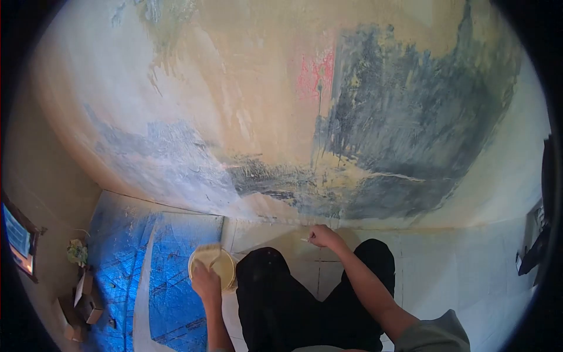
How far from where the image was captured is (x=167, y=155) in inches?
20.16

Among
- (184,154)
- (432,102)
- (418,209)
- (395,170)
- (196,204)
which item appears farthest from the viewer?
(196,204)

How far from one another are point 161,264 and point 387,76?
1111mm

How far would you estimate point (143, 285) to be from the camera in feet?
2.093

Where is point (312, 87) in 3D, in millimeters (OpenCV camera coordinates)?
(58, -162, 283)

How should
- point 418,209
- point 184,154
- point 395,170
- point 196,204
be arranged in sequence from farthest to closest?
point 196,204, point 418,209, point 184,154, point 395,170

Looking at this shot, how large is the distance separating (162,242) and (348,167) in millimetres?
955

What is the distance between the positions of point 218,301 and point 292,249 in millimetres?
438

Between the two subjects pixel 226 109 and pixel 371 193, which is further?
pixel 371 193

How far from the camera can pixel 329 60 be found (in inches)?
9.25

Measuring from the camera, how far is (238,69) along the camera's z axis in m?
0.270

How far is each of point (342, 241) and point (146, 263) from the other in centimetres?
99.1

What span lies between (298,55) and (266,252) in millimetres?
518

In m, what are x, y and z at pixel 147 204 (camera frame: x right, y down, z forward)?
(-0.863, 0.157, 0.946)

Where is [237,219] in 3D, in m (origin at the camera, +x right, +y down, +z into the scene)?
(-0.203, 0.190, 0.851)

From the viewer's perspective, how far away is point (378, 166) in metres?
0.411

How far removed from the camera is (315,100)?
0.305 m

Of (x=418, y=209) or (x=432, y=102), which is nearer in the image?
(x=432, y=102)

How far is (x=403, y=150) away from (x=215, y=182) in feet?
1.904

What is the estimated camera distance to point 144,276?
2.202 feet

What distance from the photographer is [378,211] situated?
0.595 metres

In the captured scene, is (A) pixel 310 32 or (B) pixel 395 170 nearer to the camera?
(A) pixel 310 32

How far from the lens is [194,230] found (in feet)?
2.641
